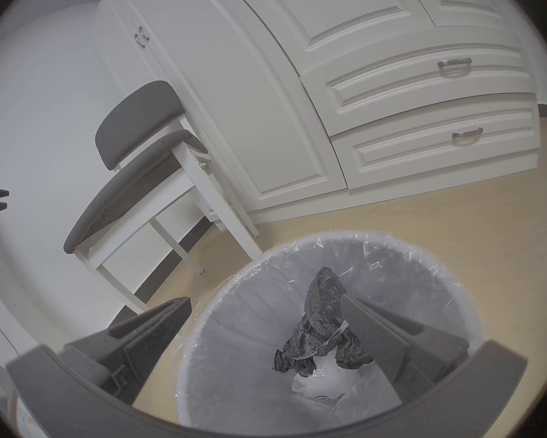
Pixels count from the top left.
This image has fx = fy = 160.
**is pixel <154, 303> behind pixel <232, 74> depth-wise**
Yes

**is pixel <348, 281> behind pixel <132, 202> depth-wise**
No

**is pixel <159, 83> behind pixel <309, 292> depth-wise**
Yes

**Report the depth value at pixel <305, 185>.**
56.8 centimetres

**Calculate the distance from pixel <348, 281> to pixel <159, 83>.**
79.0 centimetres

